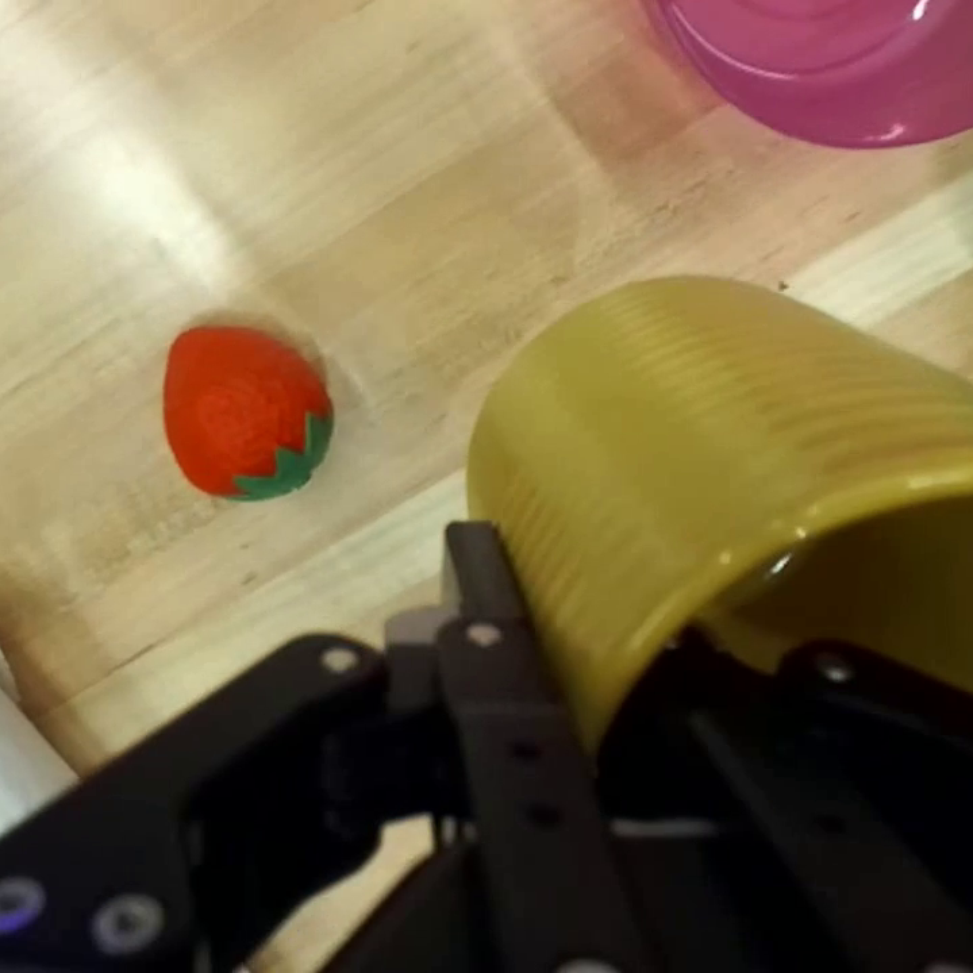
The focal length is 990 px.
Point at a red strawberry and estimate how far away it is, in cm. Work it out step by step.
Pixel: (233, 411)
Endpoints: (247, 327), (247, 500)
Apparent span = 500 - 327 = 173 px
Real span ≈ 4.6 cm
Distance from the camera = focal length × real span / apparent span = 990 × 4.6 / 173 = 26.3 cm
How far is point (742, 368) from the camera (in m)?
0.14
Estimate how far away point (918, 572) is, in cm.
18.0
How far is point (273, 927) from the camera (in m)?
0.11
